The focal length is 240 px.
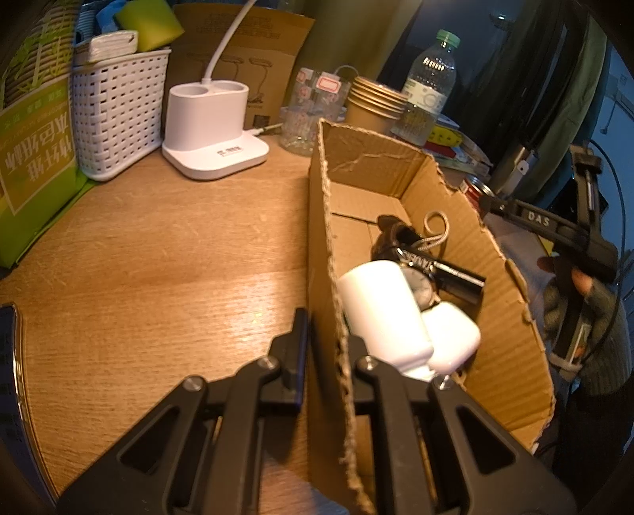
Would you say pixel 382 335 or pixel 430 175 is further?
pixel 430 175

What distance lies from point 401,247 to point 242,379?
12.1 cm

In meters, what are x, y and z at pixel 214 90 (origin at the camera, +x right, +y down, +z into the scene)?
(-0.099, -0.164, 0.185)

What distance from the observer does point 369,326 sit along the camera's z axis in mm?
107

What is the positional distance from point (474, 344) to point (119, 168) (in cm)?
32.1

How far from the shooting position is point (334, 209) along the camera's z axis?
21.3cm

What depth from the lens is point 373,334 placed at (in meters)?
0.104

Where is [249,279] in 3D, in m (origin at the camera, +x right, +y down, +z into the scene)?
(-0.041, 0.015, 0.149)

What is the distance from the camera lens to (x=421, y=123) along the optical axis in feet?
0.899

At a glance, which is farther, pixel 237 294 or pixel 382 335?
pixel 237 294

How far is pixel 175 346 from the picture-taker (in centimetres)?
10.7

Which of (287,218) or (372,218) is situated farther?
(372,218)

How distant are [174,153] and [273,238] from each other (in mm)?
139

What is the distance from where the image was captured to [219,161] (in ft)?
0.667

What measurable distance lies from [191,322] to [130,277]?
5.3 cm

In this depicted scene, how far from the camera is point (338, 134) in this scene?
0.689ft

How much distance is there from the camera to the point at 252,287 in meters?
0.146

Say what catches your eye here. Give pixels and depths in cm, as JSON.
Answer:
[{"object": "wristwatch", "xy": [420, 283], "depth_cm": 13.8}, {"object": "black marker", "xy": [456, 275], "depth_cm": 13.8}, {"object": "torn cardboard box", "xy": [495, 285], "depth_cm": 13.0}]
